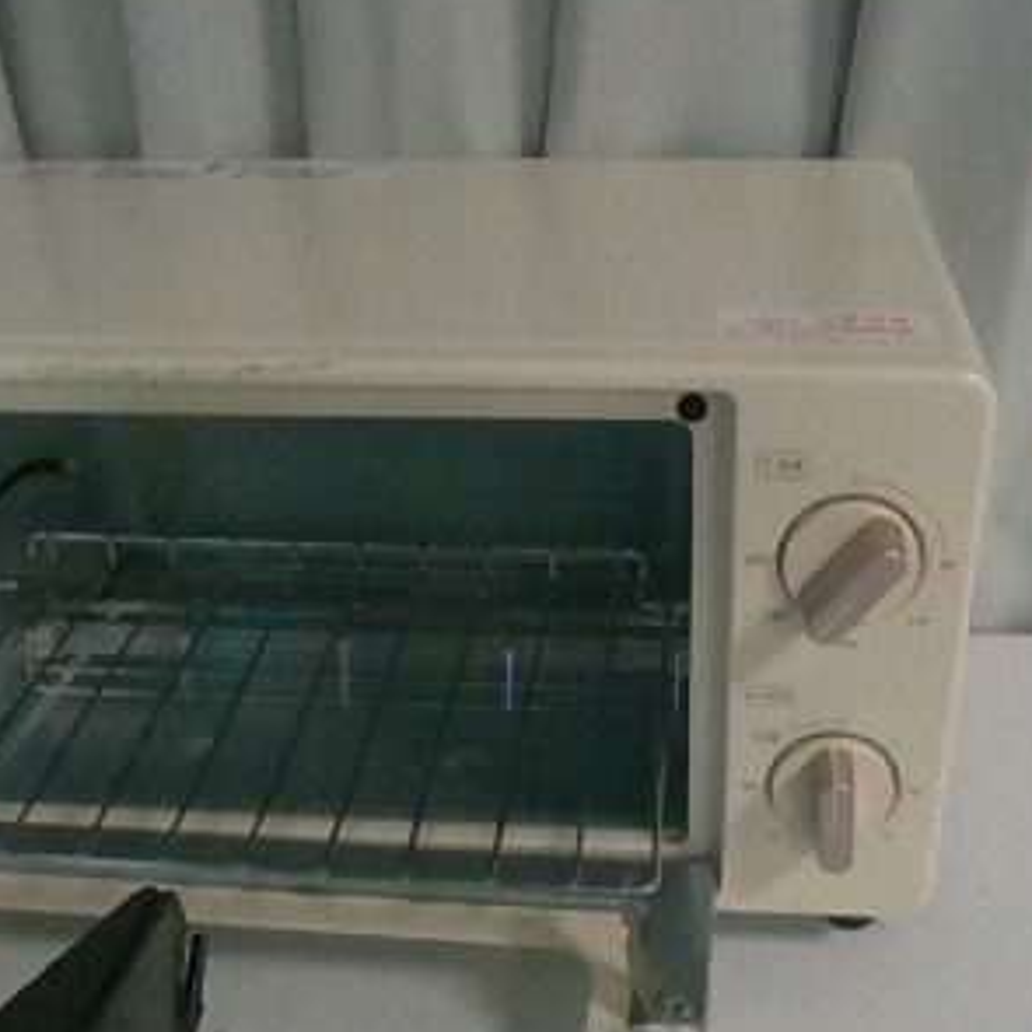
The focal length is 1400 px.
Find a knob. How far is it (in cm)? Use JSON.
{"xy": [851, 561], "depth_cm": 34.8}
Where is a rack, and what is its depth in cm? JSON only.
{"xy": [543, 648], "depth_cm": 52.5}
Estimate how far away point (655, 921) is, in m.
0.432
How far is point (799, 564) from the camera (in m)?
0.357
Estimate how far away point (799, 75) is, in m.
0.495
